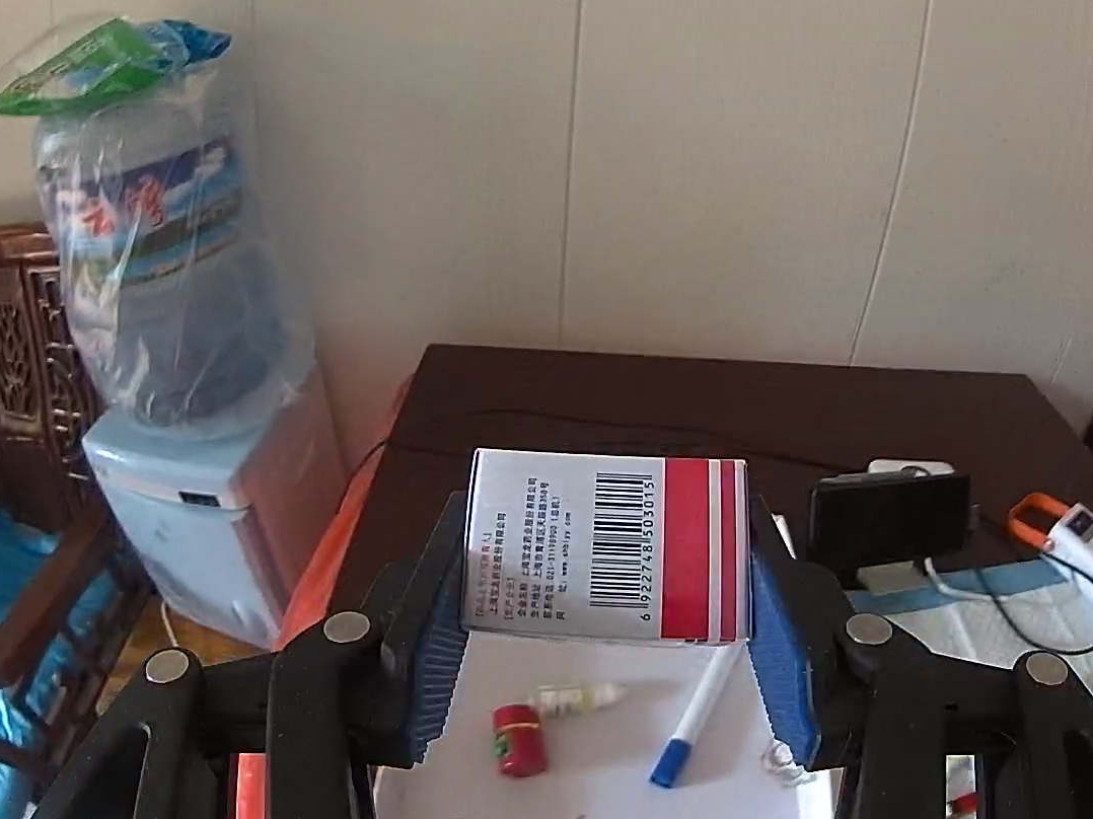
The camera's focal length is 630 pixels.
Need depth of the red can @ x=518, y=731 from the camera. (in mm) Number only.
316
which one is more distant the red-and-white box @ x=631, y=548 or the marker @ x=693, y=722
marker
